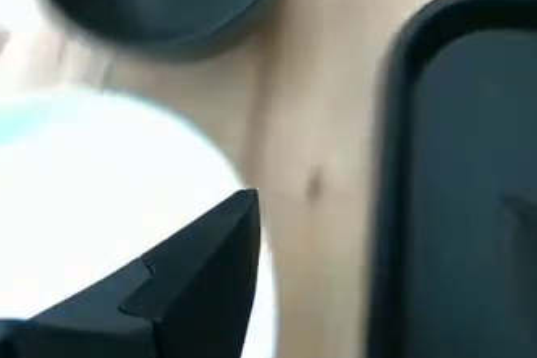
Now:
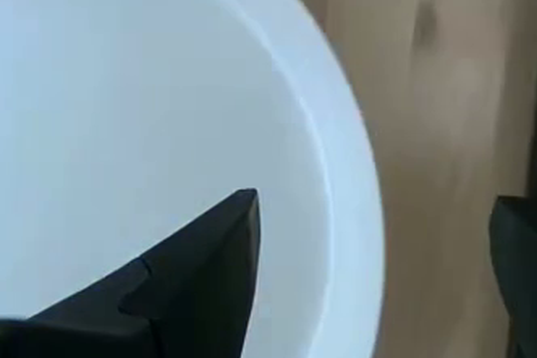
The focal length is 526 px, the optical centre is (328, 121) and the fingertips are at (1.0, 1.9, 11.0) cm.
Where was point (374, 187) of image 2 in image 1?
[273, 291]
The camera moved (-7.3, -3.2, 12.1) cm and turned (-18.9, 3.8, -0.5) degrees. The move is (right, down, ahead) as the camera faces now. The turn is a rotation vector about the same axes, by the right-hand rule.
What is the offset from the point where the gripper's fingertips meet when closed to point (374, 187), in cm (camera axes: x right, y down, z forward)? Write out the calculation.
Match in image 1: (273, 291)
Lens distortion: small
With the camera's turn undone = (273, 291) rotated by (18.9, -3.8, 0.5) degrees = (240, 112)
Disparity in x = 240 − 374 = -134 px
Pixels from centre = 240 − 328 = -88 px
Depth = (focal length × move right − pixels from centre × move ahead) / disparity = (526 × (-7.3) − (-88) × 12.1) / (-134) = (-3839.8 − (-1064.8)) / (-134) = -2775 / (-134) = 20.7 cm
Right of the camera = (x − centre x) × depth / focal length = (374 − 328) × 20.7 / 526 = 1.8 cm
Down from the camera = (y − centre y) × depth / focal length = (187 − 121) × 20.7 / 526 = 2.6 cm
From the fingertips = (right, down, depth) − fingertips = (1.8, 2.6, 20.7) − (1.0, 1.9, 11.0) = (0.8, 0.7, 9.7) cm
Is that point where the fingertips would close? no
